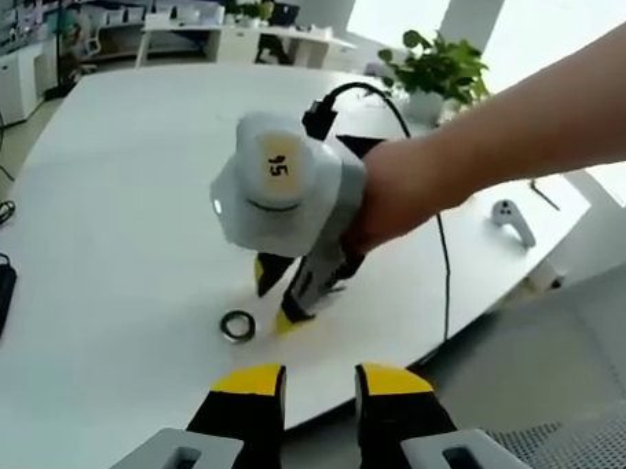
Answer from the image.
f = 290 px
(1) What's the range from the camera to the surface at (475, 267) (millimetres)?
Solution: 425
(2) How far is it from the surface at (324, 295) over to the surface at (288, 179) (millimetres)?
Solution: 110
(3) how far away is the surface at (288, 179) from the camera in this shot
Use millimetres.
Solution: 122
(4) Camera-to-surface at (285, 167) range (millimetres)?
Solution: 122
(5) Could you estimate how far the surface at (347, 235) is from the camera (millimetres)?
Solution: 190
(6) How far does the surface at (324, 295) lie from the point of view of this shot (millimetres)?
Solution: 208
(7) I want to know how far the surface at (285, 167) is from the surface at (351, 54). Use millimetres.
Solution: 3634
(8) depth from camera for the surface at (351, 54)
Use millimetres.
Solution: 3019
